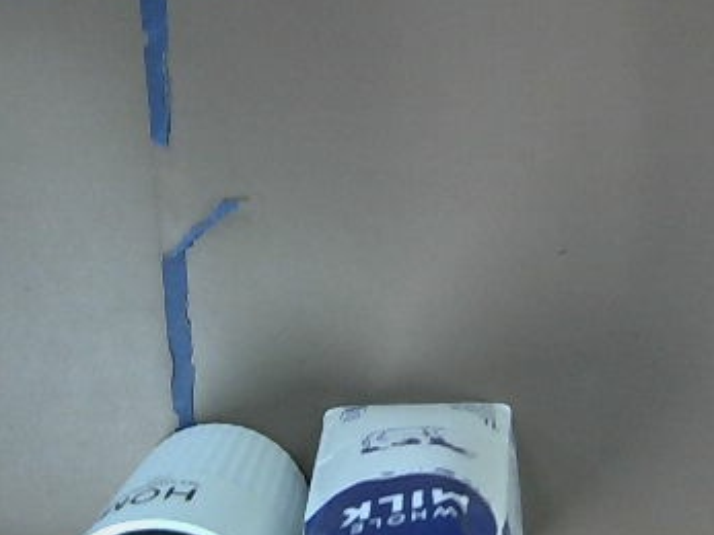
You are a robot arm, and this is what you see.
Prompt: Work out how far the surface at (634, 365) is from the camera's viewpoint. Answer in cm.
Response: Its depth is about 37.2 centimetres.

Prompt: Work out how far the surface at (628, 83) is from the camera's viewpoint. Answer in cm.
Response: Its depth is about 35.1 centimetres.

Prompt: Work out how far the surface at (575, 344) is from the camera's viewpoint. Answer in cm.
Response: Its depth is about 37.3 centimetres.

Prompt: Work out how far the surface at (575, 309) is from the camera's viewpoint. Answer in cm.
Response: Its depth is about 37.0 centimetres.

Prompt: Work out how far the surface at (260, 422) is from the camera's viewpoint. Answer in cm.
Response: Its depth is about 39.1 centimetres.

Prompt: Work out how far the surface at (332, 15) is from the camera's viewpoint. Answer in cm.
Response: Its depth is about 35.5 centimetres.

